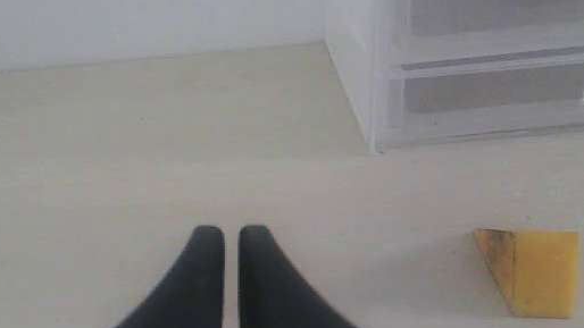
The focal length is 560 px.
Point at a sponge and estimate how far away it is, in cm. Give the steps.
Location: (533, 271)
Opposite edges: (526, 230), (526, 317)
Apparent size = 317 - 230 = 87 px
Actual size ≈ 5.1 cm
Distance from the camera = focal length · actual size / apparent size = 560 · 5.1 / 87 = 32.8 cm
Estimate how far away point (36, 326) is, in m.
0.352
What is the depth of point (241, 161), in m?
0.486
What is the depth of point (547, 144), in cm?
46.2
